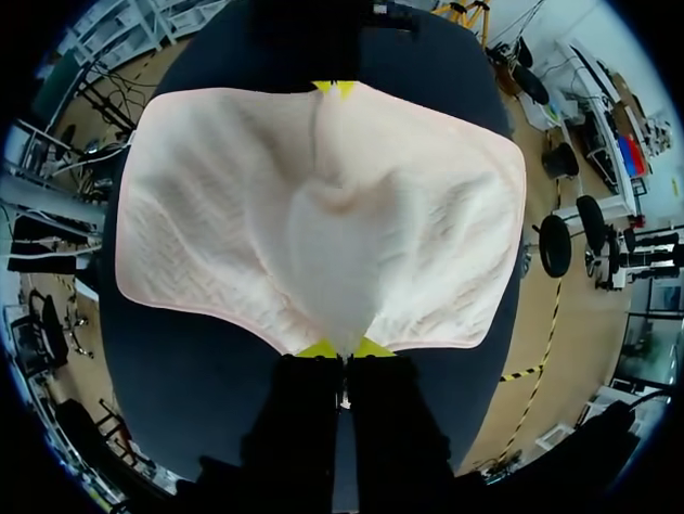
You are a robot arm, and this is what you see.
Depth of the towel at pixel (x=321, y=215) from the viewer? Measure in millimetres. Digits only.
Answer: 240
Estimate the camera's range to pixel (x=491, y=189). Measure in millimetres. Digits only.
Answer: 257
what is distance of pixel (x=185, y=226) to the camera
Measure in millimetres. Digits only.
Answer: 236
What's the length of the vector from pixel (x=490, y=205) to the towel at pixel (x=321, y=215)? Measure in millimetres. Digits only.
Answer: 224
How far is pixel (x=491, y=189) to pixel (x=234, y=94)? Measure in millimetres. Digits only.
Answer: 384
What depth would a depth sensor at the camera report for pixel (x=244, y=328)? Measure in millimetres. Digits only.
Answer: 243
Work out how far pixel (x=488, y=394) is from the camera's viewpoint. Measure in millimetres. Digits only.
Answer: 263
How far back from the lens is pixel (x=234, y=94)? Measure in millimetres. Digits only.
Answer: 236
